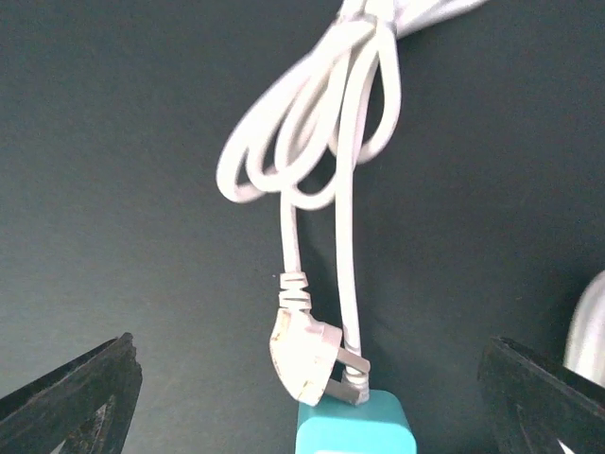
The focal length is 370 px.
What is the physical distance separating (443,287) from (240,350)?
105 mm

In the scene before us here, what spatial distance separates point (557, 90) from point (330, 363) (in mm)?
170

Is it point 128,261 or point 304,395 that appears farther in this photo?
point 128,261

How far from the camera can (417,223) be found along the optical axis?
0.181 m

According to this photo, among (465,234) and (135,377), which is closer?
(135,377)

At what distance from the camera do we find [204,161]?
18.7cm

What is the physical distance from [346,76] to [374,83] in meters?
0.034

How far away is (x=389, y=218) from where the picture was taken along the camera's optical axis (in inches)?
7.14

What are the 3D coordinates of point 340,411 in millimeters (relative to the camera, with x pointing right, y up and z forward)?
(18, -77, 155)

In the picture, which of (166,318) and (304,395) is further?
(166,318)

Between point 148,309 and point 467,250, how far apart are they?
0.161m

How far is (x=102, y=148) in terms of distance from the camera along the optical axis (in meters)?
0.190

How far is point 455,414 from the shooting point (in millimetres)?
178

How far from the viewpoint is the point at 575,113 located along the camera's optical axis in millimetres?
178

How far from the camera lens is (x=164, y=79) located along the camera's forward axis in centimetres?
18.9

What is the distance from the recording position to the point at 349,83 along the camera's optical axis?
15.5 cm

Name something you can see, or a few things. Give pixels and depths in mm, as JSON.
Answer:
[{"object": "teal power strip", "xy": [356, 428], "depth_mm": 147}, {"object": "white plug", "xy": [304, 363], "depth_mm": 151}]

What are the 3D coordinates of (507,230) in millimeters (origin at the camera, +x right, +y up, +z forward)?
(101, -1, 179)
